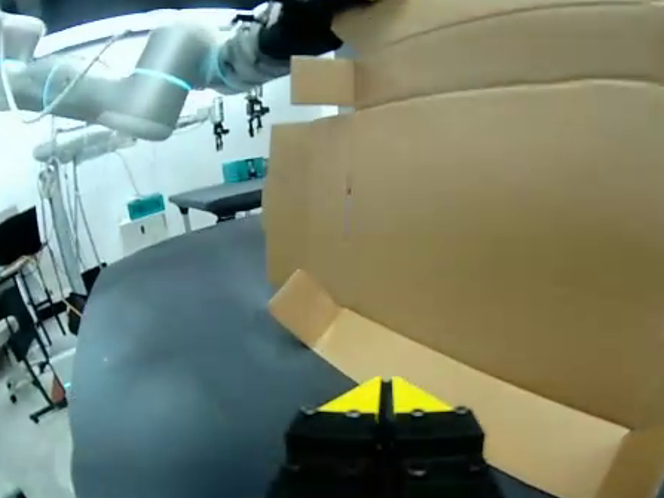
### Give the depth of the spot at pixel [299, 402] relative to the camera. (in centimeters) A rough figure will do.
16

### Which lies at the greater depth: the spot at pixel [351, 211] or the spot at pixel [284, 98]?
spot at pixel [284, 98]

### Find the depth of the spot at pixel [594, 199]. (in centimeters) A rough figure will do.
8

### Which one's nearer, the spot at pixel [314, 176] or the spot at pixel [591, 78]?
spot at pixel [591, 78]

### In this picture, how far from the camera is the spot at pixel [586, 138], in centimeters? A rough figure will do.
8

